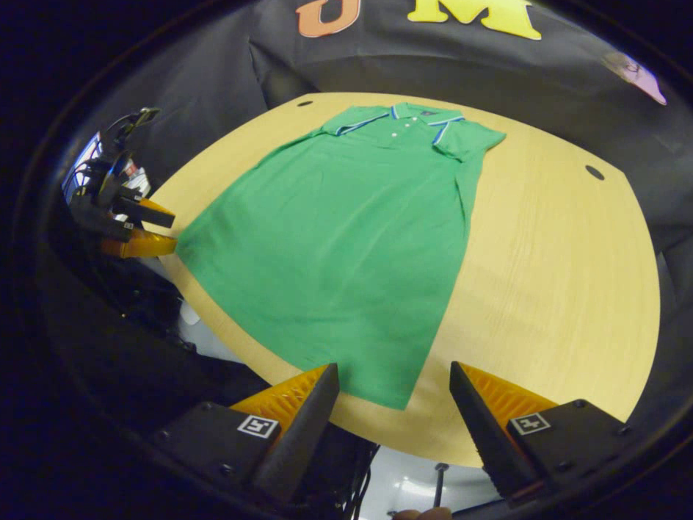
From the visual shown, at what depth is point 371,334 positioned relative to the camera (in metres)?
0.192

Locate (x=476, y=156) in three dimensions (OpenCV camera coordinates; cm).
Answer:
(20.1, -19.6, 30.6)

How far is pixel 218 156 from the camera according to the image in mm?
507

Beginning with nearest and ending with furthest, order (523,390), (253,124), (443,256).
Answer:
(523,390)
(443,256)
(253,124)

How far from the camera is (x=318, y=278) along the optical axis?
233mm

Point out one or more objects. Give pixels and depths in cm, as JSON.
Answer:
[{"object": "shirt", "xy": [352, 224], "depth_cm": 26.4}]

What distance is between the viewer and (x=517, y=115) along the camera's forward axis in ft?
1.285

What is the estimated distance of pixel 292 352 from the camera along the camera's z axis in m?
0.197

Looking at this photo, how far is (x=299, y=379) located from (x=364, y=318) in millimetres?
93

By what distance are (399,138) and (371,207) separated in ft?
0.693

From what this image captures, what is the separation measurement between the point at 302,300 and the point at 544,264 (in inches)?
10.30

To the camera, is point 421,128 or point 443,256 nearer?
point 443,256

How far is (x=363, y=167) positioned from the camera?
329 mm

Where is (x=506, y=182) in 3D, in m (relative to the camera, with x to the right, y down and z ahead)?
(0.229, -0.135, 0.269)

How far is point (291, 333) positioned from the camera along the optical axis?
0.679 feet

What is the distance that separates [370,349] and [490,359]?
0.105 metres

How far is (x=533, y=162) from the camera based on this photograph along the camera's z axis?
29.1cm

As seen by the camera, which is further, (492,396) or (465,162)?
(465,162)
